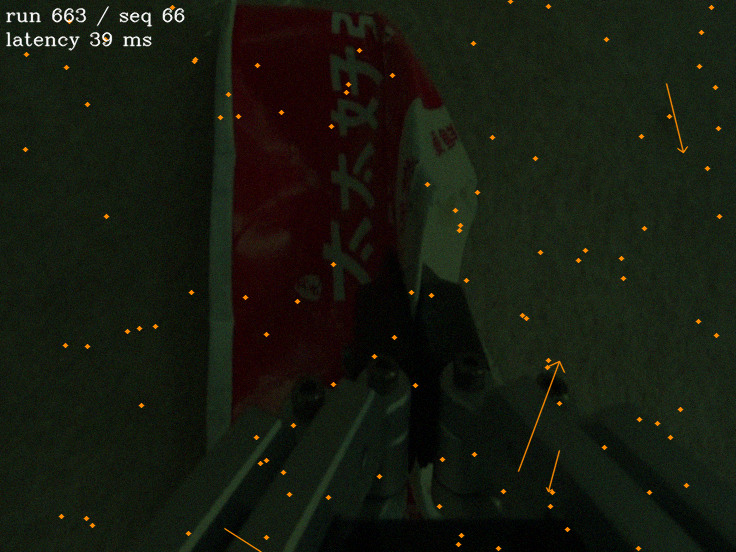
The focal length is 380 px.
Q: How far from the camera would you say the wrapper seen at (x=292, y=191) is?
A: 5.4 in
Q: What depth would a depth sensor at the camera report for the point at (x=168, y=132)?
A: 5.2 in
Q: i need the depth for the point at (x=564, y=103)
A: 9.3 in
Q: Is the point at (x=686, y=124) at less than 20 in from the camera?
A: Yes
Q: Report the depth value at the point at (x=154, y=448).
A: 4.9 in
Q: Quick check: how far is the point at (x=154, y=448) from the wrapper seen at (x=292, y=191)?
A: 3.2 in
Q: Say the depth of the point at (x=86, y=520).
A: 4.6 in
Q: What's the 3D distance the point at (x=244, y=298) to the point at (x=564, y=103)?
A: 8.5 in
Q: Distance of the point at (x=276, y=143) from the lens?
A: 5.4 in
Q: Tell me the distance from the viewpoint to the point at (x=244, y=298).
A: 5.1 in
